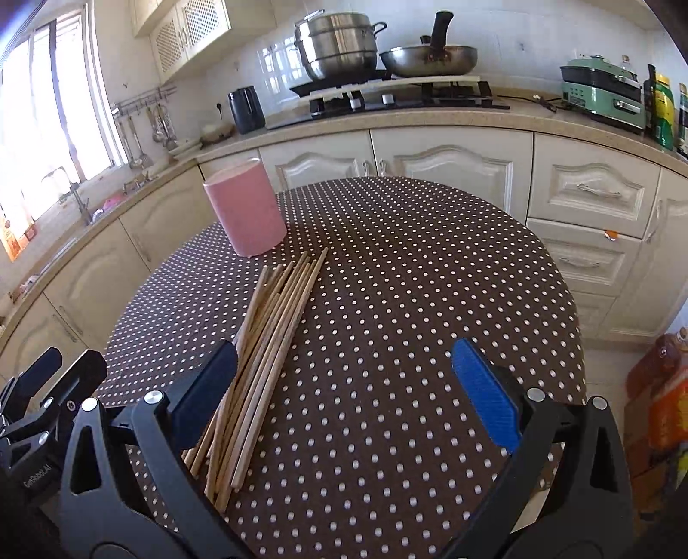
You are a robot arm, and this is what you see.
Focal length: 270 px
**Question:** Between the pink holder at pixel x=244, y=210 and the chopsticks at pixel x=267, y=344, what's closest to the camera? Reply in plain English.
**Answer:** Between the pink holder at pixel x=244, y=210 and the chopsticks at pixel x=267, y=344, the one closer to the camera is the chopsticks.

**Question:** Between point x=440, y=97 and point x=305, y=425, what's closest to the camera? Reply in plain English.
**Answer:** Between point x=440, y=97 and point x=305, y=425, the one closer to the camera is point x=305, y=425.

**Question:** Between point x=205, y=330 and point x=382, y=413, what's closest to the camera? Reply in plain English.
**Answer:** Between point x=205, y=330 and point x=382, y=413, the one closer to the camera is point x=382, y=413.

**Question:** Between point x=468, y=424 and point x=307, y=177, what's closest to the camera? Reply in plain English.
**Answer:** Between point x=468, y=424 and point x=307, y=177, the one closer to the camera is point x=468, y=424.

**Question:** What's the camera's distance to point x=155, y=85, in metres? Reply in plain English.
**Answer:** The distance between the lens and point x=155, y=85 is 1.033 m.

**Question:** Distance of the pink holder at pixel x=244, y=210 relative to the chopsticks at pixel x=267, y=344, in metres? Reply in plain English.
**Answer:** A string stretched from the chopsticks at pixel x=267, y=344 to the pink holder at pixel x=244, y=210 would measure 0.172 m.

